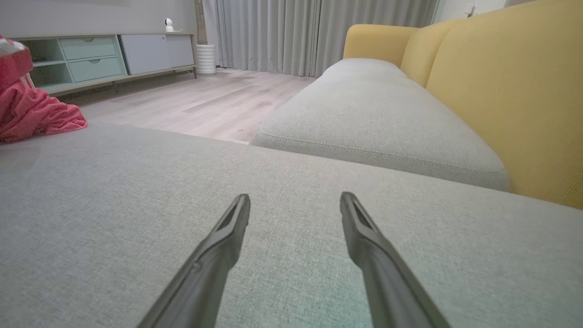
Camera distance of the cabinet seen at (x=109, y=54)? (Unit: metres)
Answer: The distance between the lens and the cabinet seen at (x=109, y=54) is 1.769 meters.
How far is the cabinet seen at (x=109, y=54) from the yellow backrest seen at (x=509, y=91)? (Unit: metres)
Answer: The distance from the cabinet seen at (x=109, y=54) to the yellow backrest seen at (x=509, y=91) is 2.517 meters.
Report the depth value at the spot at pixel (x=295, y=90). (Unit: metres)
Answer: From where the picture was taken, the spot at pixel (x=295, y=90) is about 2.479 meters away.
